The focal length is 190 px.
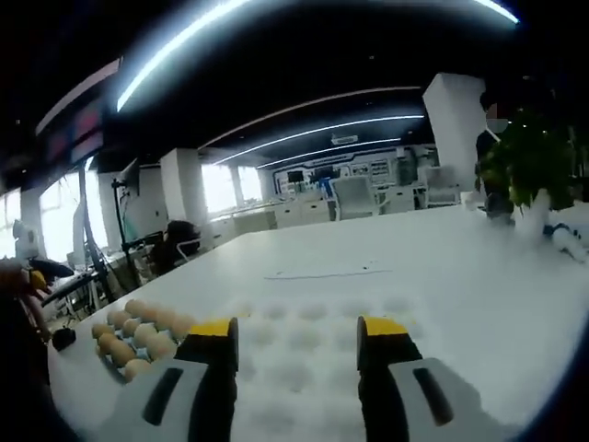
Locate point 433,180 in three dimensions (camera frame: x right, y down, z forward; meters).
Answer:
(1.778, -0.619, 2.016)

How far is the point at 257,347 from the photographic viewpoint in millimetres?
178

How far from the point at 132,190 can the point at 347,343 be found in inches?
74.29

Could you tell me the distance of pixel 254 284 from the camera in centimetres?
41.4

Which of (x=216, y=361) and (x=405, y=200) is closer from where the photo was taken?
(x=216, y=361)

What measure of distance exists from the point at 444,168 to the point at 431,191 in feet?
1.275

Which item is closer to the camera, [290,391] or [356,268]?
[290,391]

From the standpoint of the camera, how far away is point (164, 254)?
68.14 inches

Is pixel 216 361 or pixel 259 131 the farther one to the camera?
pixel 259 131

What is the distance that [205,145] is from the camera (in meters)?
4.036

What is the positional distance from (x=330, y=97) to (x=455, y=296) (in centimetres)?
405.2

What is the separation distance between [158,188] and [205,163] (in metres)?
1.562

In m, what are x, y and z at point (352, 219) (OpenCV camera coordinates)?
(0.269, -0.039, 0.913)

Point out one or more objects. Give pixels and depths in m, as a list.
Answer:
- egg tray (313, 350): 0.165 m

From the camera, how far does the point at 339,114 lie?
4009mm

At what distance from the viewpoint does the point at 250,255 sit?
2.160ft

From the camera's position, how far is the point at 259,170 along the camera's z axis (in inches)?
233.69

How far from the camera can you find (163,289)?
1.463 feet
